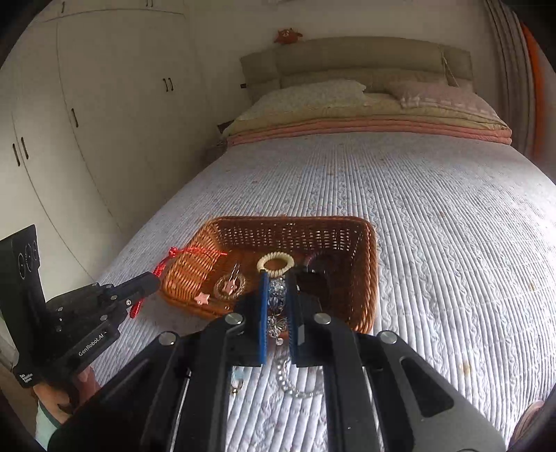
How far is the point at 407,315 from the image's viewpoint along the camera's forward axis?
8.80 inches

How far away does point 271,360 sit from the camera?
224 mm

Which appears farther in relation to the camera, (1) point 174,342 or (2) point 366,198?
(2) point 366,198

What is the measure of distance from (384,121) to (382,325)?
97.1 centimetres

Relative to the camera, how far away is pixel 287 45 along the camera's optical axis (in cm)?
119.2

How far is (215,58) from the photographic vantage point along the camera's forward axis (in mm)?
1454

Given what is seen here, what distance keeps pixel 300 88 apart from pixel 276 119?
0.283m

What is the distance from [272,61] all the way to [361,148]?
1162 millimetres

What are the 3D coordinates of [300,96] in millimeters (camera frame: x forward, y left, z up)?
(1013, -122, 705)

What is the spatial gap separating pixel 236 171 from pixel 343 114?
605 millimetres

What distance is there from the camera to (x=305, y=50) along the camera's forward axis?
1.160 meters

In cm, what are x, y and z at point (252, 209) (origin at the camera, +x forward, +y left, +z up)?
(51.8, 6.1, 4.2)

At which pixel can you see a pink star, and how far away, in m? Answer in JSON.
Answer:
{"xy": [203, 297], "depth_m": 0.297}

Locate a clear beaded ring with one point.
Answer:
[225,287]

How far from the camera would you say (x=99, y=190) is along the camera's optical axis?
2.959 ft

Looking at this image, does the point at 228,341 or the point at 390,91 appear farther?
the point at 390,91

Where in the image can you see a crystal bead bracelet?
(276, 290)

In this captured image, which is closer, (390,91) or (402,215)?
(402,215)

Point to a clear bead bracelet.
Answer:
(294, 388)

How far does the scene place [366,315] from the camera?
18.4 centimetres

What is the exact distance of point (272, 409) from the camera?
0.563 ft

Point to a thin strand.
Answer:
[194, 251]
